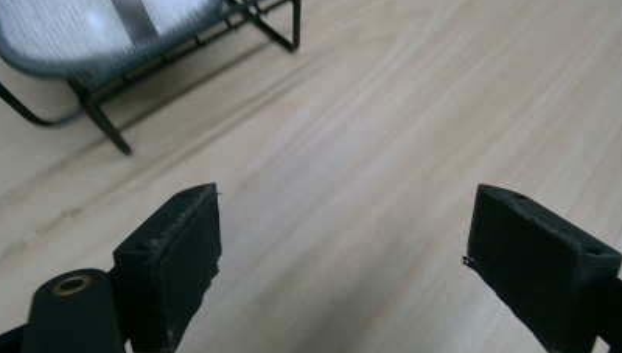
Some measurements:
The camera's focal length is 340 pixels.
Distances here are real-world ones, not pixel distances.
(1) How far apart, point to point, are pixel (146,244) and pixel (532,45)?
Solution: 24.3 centimetres
(2) Can you tell me whether pixel (499,24) or pixel (490,230) is closer to the camera?
Solution: Pixel (490,230)
(3) If I'm looking through this camera, how far away is pixel (307,38)?
Solution: 20.5 centimetres
(4) How far are pixel (405,350) and pixel (75,101) from each other?
Solution: 19.7 centimetres
(5) Let me know the depth of pixel (532,45).
Solution: 20.9 centimetres
(6) Is the camera more than 20 centimetres away from pixel (405,350)?
Solution: No
(7) How far is pixel (75,101) from where the picture was taken?
Solution: 17.6 centimetres
(8) Estimate the real-world distance between pixel (490,230) and pixel (499,24).
Solution: 19.0 centimetres
